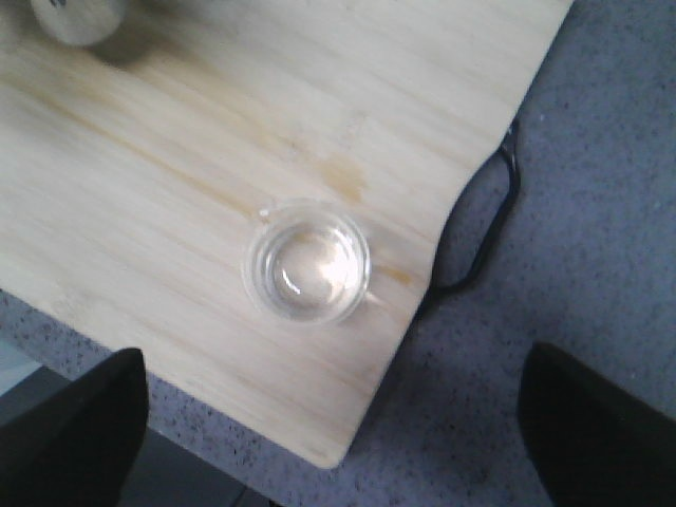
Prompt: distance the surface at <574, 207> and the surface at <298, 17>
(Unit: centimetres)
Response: 17.6 centimetres

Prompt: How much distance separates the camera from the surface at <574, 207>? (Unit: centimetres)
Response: 27.8 centimetres

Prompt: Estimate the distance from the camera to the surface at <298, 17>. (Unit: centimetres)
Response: 26.7 centimetres

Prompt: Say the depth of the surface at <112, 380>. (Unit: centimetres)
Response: 9.7 centimetres

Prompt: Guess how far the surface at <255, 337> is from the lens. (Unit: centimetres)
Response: 24.5 centimetres

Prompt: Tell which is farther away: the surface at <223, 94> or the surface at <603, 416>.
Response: the surface at <223, 94>

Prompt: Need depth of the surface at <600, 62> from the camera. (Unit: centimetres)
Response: 28.9 centimetres

